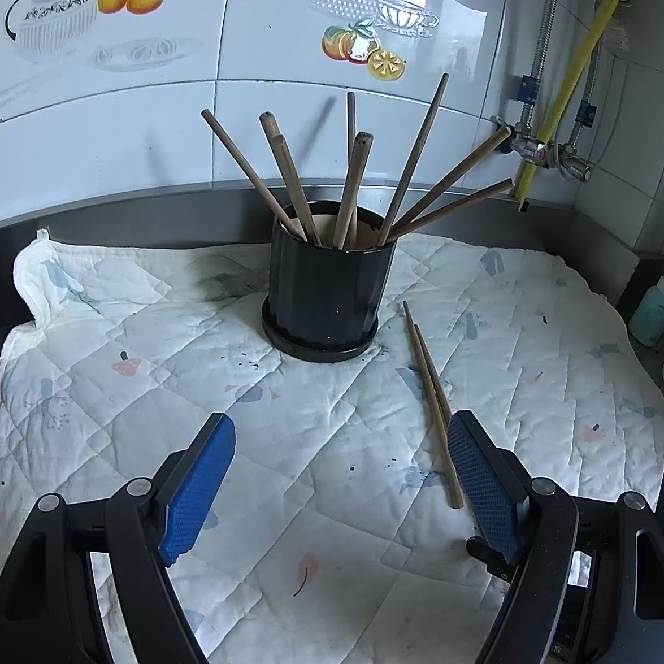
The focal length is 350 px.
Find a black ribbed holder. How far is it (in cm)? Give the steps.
Position in the image: (321, 303)
Edge pixels: (269, 286), (378, 306)
Span in the image = sqrt((378 - 269)^2 + (306 - 286)^2) = 111 px
Actual span ≈ 9.6 cm
Depth = focal length * actual span / span in the image = 350 * 9.6 / 111 = 30.3 cm
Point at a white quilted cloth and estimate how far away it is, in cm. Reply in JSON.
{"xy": [328, 551], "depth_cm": 18.2}
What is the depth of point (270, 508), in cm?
19.9
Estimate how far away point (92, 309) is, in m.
0.30
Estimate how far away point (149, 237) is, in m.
0.30
